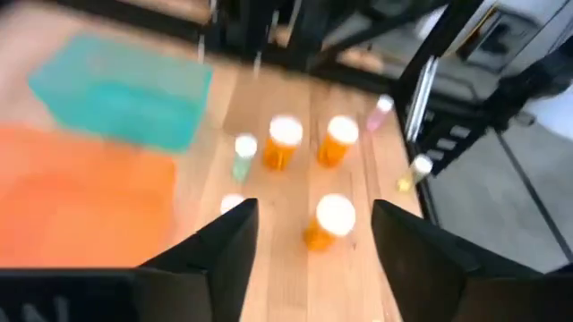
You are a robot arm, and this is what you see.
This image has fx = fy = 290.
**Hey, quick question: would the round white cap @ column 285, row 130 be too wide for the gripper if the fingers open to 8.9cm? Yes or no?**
no

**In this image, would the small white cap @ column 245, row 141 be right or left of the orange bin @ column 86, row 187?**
right

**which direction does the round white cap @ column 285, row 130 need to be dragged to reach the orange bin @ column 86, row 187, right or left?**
left

